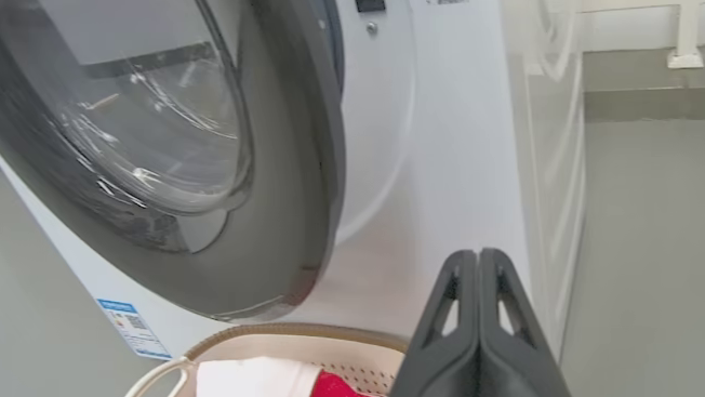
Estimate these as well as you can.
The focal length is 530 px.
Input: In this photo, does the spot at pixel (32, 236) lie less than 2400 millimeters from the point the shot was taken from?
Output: yes
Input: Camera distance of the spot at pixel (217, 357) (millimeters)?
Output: 618 millimeters
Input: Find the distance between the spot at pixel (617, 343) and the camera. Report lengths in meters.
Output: 0.60 meters
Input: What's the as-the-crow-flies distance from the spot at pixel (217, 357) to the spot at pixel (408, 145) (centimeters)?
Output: 35 centimeters
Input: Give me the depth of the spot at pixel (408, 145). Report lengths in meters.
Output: 0.41 meters
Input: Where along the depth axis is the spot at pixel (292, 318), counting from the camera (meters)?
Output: 0.61 meters
